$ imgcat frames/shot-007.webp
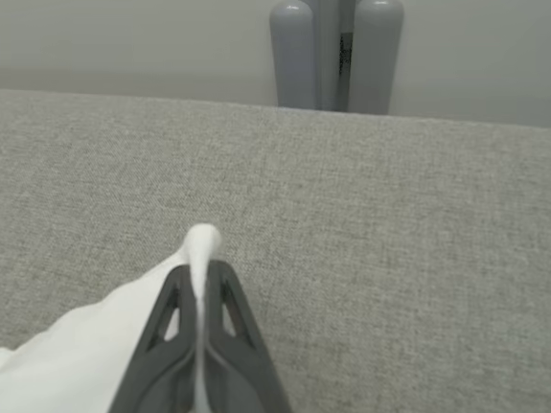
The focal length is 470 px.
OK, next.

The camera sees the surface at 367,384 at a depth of 129 millimeters.
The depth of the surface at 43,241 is 169 millimeters.
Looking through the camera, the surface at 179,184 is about 184 millimeters away.
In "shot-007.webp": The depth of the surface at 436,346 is 135 millimeters.
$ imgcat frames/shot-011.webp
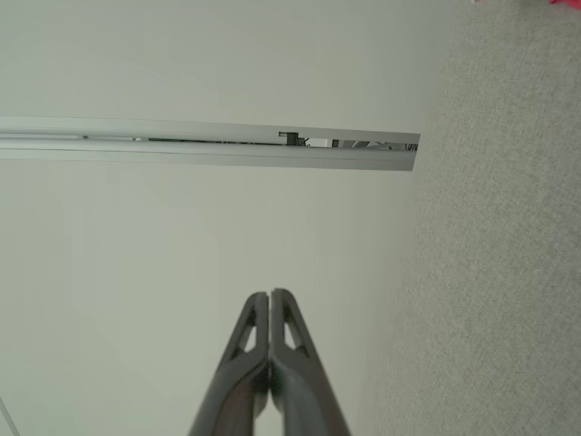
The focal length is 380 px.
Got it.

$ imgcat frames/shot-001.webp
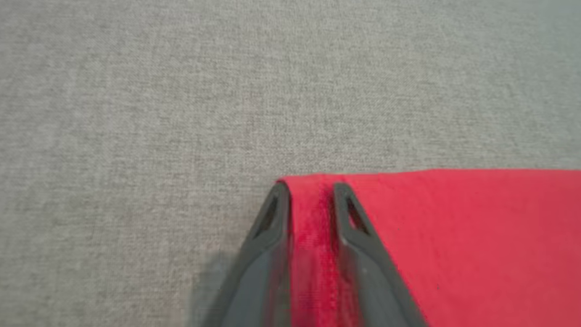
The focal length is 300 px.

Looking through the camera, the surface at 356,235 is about 77 millimeters away.
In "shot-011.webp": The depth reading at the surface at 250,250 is 772 millimeters.
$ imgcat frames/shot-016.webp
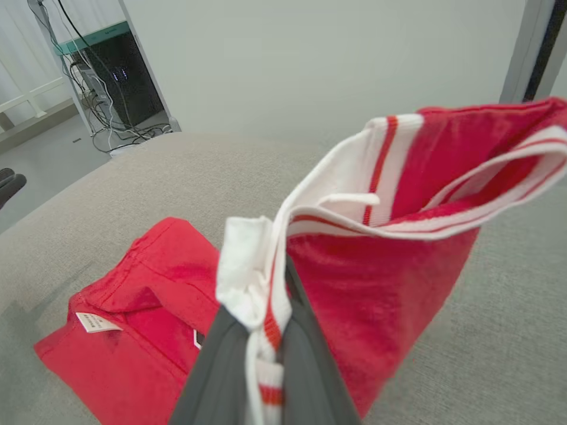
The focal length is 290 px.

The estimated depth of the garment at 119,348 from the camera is 245 millimeters.
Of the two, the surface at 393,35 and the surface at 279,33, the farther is the surface at 279,33.
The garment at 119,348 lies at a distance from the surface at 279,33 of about 678 millimeters.
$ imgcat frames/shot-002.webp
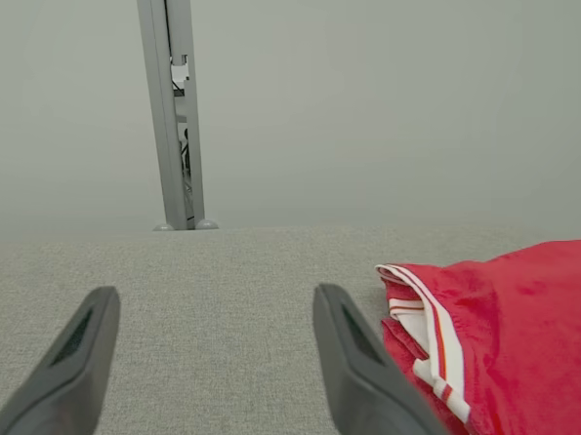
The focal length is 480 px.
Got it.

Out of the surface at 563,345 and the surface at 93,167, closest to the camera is the surface at 563,345.
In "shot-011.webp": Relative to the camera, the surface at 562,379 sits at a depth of 171 millimeters.
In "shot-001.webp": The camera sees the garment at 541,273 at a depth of 103 millimeters.
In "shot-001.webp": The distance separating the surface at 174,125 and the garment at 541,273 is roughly 151 millimeters.
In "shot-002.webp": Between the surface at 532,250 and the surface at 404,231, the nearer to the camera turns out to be the surface at 532,250.
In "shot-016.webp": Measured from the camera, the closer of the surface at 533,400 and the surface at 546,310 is the surface at 533,400.
